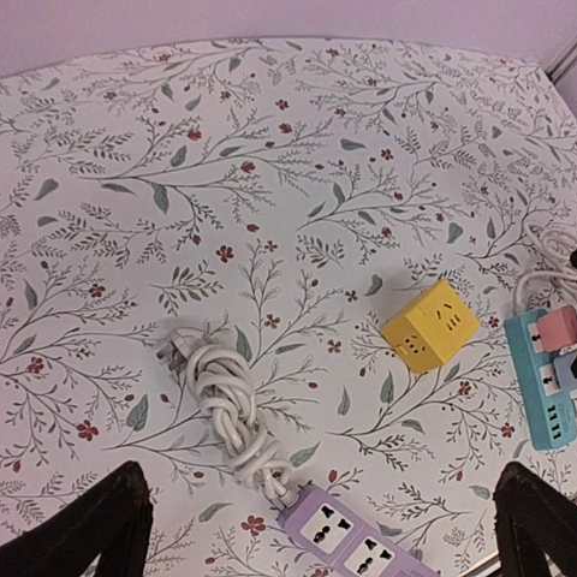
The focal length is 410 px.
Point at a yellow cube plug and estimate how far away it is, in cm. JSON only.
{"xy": [435, 325], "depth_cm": 34.8}
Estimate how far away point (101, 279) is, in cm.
34.4
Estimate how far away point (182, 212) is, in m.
0.388
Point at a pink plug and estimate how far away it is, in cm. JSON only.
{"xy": [558, 327], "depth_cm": 38.4}
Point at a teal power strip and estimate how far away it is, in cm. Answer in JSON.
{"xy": [549, 409], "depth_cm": 38.8}
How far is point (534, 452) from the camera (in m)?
0.394
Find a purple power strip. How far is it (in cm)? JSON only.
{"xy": [320, 523], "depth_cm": 29.2}
